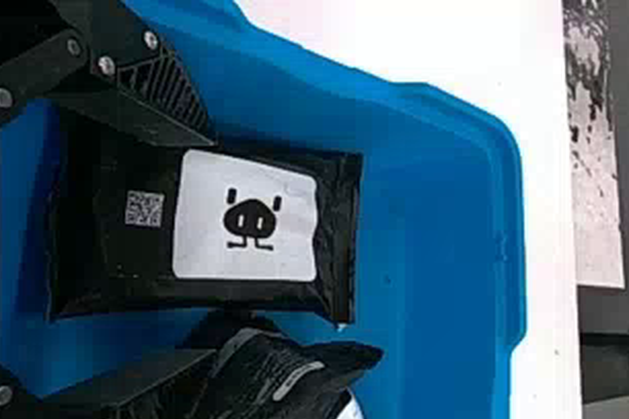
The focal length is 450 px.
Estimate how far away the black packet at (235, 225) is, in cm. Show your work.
True size ≈ 13.2 cm
Edges: (50, 215), (353, 232)
Apparent size = sqrt((353 - 50)^2 + (232 - 215)^2) = 303 px
Depth = focal length * true size / apparent size = 450 * 13.2 / 303 = 19.6 cm
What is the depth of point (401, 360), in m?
0.269
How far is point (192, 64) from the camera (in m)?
0.174
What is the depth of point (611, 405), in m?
1.750
